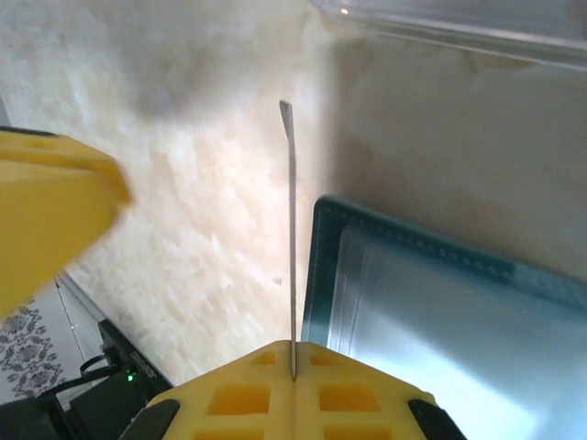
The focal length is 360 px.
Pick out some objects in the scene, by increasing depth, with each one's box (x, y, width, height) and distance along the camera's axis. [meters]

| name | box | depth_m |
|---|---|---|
| clear plastic container | [312, 0, 275, 68] | 0.069 |
| clear plastic container | [327, 226, 260, 214] | 0.088 |
| teal plastic tray | [302, 196, 285, 150] | 0.113 |

